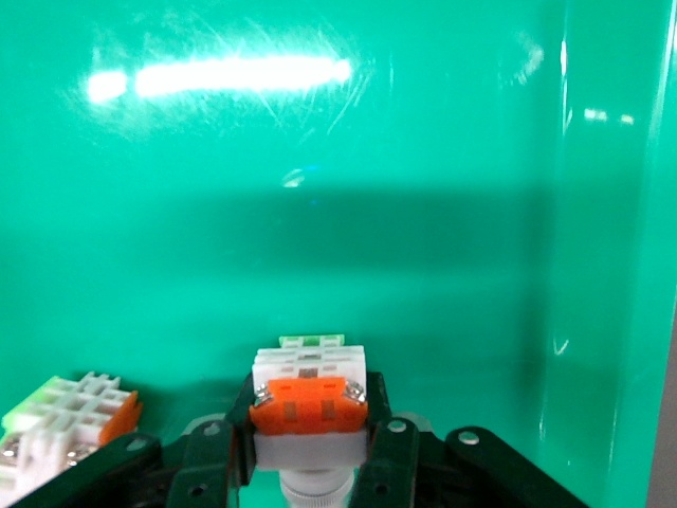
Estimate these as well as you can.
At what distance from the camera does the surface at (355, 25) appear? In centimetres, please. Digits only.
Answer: 12.7
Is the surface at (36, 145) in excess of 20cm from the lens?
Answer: nope
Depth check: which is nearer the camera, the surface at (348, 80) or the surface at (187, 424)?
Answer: surface at (348, 80)
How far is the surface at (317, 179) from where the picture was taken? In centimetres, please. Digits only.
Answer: 13.8
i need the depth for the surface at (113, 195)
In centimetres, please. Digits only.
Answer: 13.7
